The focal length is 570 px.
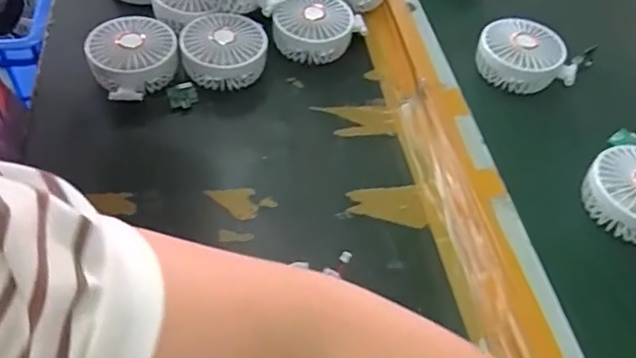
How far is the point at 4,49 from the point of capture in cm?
66.0

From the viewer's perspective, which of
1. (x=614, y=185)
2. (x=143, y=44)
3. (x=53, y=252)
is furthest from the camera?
(x=143, y=44)

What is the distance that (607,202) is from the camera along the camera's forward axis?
0.499 metres

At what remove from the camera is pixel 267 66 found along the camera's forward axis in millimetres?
622

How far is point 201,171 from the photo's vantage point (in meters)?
0.526

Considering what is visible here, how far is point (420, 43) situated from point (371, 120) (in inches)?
5.04

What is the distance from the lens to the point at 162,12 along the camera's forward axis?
2.084 ft

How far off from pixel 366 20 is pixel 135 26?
0.276 m

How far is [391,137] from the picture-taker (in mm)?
589

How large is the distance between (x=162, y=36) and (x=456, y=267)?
366 millimetres

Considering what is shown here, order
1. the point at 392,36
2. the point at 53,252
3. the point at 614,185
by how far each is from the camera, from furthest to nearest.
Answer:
the point at 392,36
the point at 614,185
the point at 53,252

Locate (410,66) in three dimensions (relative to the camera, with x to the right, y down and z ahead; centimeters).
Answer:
(10.4, -12.7, 63.8)

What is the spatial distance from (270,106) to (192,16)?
138 millimetres

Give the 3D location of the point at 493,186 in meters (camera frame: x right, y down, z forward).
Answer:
(0.160, 0.007, 0.523)

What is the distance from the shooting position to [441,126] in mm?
583

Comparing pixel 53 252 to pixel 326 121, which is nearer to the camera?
pixel 53 252

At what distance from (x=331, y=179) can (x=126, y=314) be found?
38.1cm

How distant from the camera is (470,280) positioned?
1.572 feet

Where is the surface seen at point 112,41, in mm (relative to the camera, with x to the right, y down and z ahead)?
(-210, -141, 573)

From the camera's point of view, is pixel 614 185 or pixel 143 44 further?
pixel 143 44

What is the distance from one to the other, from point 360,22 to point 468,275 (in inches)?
12.93

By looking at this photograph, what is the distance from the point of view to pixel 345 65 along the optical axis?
650 mm

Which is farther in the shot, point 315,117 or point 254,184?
point 315,117
